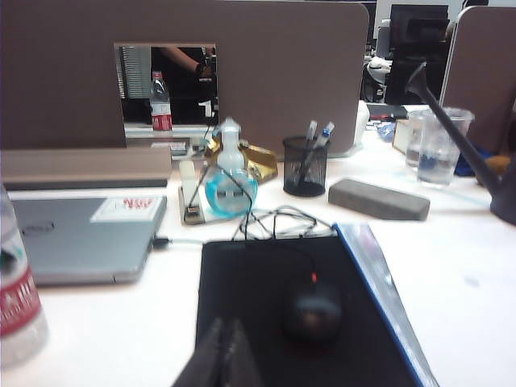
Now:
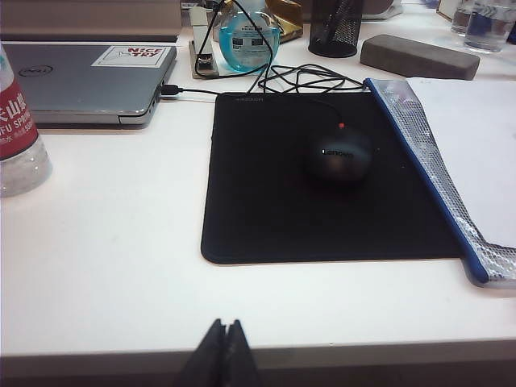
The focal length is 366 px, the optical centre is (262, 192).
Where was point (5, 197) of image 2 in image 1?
[5, 372]
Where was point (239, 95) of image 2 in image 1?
[223, 243]
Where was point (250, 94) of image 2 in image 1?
[233, 242]
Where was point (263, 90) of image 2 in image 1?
[244, 236]
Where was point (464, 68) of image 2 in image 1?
[418, 211]
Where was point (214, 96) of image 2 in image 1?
[201, 244]
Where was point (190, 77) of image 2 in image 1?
[179, 224]
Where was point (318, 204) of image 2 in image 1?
[297, 363]
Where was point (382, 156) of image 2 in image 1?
[352, 305]
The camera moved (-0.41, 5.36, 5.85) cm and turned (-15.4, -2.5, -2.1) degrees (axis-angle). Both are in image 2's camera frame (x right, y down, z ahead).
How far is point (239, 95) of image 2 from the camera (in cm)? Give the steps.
Match in image 1: (223, 243)
Lens distortion: small
Without the rotation = (223, 243) rotated by (15.4, 2.5, 2.1) degrees = (239, 143)
Shift in y = 143 - 95 = 48 px
Pixels from centre = 143 - 192 = -49 px
Depth = (focal length * move down - pixels from centre * move ahead) / shift = (366 * 5.36 - (-49) * 5.85) / 48 = (1961.76 - (-286.65)) / 48 = 2248.41 / 48 = 46.8 cm
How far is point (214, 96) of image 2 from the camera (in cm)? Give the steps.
Match in image 1: (201, 244)
Lens distortion: small
Without the rotation = (201, 244) rotated by (15.4, 2.5, 2.1) degrees = (217, 143)
Shift in y = 143 - 96 = 47 px
Pixels from centre = 143 - 192 = -49 px
Depth = (focal length * move down - pixels from centre * move ahead) / shift = (366 * 5.36 - (-49) * 5.85) / 47 = (1961.76 - (-286.65)) / 47 = 2248.41 / 47 = 47.8 cm
